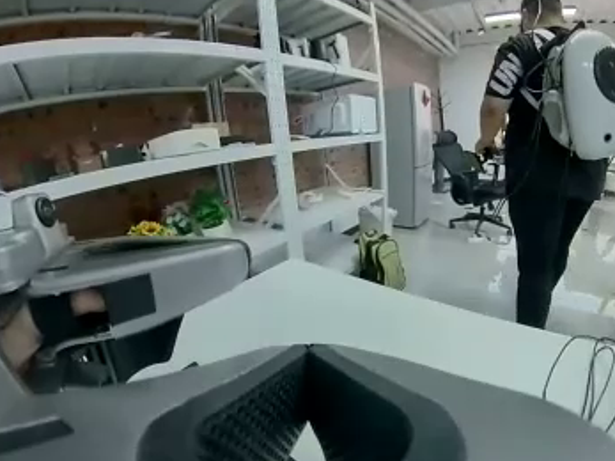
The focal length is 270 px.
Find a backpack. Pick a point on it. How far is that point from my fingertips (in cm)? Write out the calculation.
Where the fingertips would meet: at (295, 335), depth ≈ 10.7 cm
Backpack: at (380, 257), depth ≈ 164.2 cm
Ahead = object depth - fingertip depth = 164.2 - 10.7 = 153.5 cm
Right of the fingertips ≈ 43.2 cm
Down from the fingertips ≈ 25.4 cm
Total distance = √(ahead² + right² + down²) = √(153.5² + 43.2² + 25.4²) = 161.5 cm
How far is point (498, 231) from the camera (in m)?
2.466
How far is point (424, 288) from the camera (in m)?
1.776
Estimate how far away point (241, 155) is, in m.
1.065
